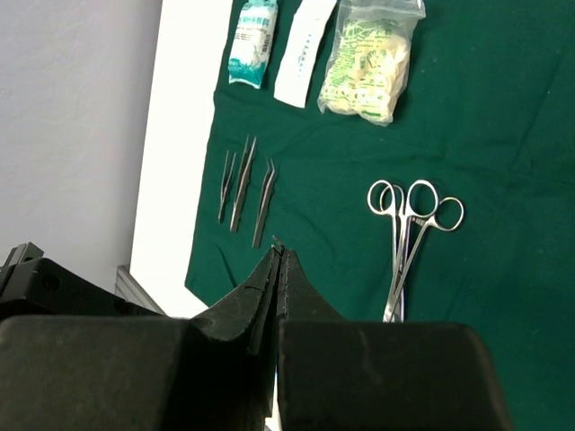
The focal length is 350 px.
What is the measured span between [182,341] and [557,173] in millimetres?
283

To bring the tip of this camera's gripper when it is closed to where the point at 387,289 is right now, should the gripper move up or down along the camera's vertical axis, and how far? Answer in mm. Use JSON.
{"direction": "down", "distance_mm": 53}

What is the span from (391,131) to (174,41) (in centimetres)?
44.2

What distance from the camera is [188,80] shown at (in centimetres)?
55.8

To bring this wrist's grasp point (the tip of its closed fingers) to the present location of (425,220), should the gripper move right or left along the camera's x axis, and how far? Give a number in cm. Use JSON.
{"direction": "right", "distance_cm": 11.7}

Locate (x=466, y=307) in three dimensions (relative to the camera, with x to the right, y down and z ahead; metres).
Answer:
(0.139, 0.076, 0.284)

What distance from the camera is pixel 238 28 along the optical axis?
1.420ft

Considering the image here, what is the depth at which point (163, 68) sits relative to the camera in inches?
24.07

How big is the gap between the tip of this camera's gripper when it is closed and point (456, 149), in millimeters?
204

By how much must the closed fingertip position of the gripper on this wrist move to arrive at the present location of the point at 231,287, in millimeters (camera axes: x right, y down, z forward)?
(-83, 85, 346)

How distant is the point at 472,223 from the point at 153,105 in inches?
22.79

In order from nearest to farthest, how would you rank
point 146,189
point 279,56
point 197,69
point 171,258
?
1. point 279,56
2. point 197,69
3. point 171,258
4. point 146,189

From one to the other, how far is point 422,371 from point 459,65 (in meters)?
0.307

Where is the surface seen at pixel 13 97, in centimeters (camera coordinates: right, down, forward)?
(-44.2, -18.3, 55.1)

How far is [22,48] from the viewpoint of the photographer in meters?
0.538

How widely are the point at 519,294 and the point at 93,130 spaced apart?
0.692 m

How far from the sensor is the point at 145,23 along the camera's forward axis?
0.640 m

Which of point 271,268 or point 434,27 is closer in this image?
point 271,268

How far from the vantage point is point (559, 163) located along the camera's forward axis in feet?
0.784

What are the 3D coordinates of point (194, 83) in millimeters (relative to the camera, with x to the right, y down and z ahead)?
(-155, -201, 546)

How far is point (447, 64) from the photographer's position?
28.6 cm

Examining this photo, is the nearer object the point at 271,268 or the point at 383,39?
the point at 271,268

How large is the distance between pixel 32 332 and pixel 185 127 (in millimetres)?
575

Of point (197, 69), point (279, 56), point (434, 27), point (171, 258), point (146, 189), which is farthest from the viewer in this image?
point (146, 189)

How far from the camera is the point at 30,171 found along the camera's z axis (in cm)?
59.8

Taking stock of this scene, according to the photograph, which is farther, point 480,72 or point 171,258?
point 171,258

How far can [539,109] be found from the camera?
245 mm
